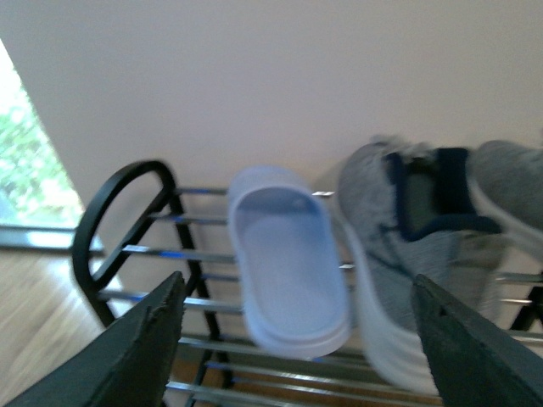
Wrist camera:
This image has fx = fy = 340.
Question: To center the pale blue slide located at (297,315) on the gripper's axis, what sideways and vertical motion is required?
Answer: right 10 mm, down 123 mm

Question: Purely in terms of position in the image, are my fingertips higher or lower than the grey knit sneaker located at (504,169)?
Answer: lower

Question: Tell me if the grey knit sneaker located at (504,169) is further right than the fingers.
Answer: yes

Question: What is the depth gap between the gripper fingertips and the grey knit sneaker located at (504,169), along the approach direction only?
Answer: 220 mm

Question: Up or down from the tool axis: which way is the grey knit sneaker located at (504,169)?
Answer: down

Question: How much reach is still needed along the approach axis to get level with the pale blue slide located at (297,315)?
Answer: 98 mm

